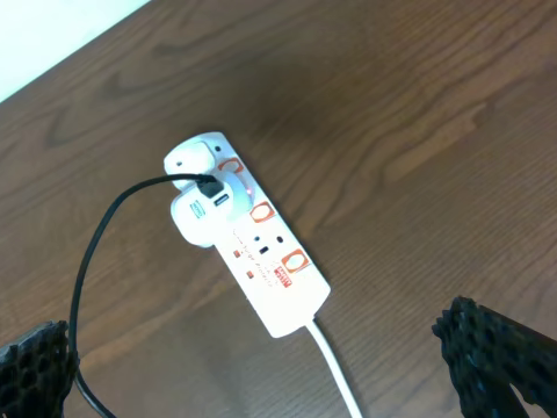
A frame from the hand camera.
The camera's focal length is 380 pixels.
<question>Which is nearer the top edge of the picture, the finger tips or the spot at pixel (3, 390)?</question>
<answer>the finger tips</answer>
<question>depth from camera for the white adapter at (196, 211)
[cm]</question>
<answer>32.6</answer>
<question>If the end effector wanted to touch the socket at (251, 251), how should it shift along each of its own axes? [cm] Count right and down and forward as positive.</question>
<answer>+0.7, +10.7, +22.3</answer>
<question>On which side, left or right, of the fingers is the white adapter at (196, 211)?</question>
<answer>left</answer>
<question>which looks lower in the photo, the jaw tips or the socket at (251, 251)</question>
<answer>the jaw tips</answer>
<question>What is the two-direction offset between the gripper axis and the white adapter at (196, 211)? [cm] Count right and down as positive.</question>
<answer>-4.0, +6.8</answer>
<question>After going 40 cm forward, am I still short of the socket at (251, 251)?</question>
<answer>no</answer>
